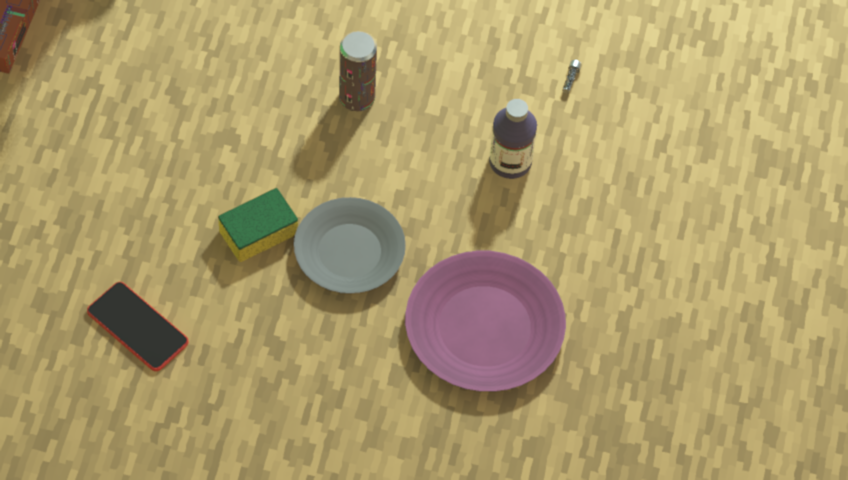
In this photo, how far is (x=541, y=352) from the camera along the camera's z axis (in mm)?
3271

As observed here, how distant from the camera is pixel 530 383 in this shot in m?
3.262

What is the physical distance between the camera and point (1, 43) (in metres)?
3.471

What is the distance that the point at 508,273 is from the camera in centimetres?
333.5

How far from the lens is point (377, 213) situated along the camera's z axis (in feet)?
11.069

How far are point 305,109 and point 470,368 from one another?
486 millimetres

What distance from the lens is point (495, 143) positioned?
11.085 ft

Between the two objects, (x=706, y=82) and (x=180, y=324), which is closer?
(x=180, y=324)

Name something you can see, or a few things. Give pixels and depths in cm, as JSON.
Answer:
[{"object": "sponge", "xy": [258, 224], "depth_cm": 332.8}, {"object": "phone", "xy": [137, 326], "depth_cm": 327.5}]

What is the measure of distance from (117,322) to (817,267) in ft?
3.229

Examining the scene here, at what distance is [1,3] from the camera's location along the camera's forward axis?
3.508m

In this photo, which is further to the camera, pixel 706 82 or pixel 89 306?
pixel 706 82

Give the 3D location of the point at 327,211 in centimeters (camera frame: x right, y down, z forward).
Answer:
(-13.6, -4.0, 337.3)

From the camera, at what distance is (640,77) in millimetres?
3532

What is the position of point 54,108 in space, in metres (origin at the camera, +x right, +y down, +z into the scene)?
(-0.536, -0.191, 3.464)

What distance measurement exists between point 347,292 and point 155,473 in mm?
369

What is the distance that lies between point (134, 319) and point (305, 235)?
26.8cm
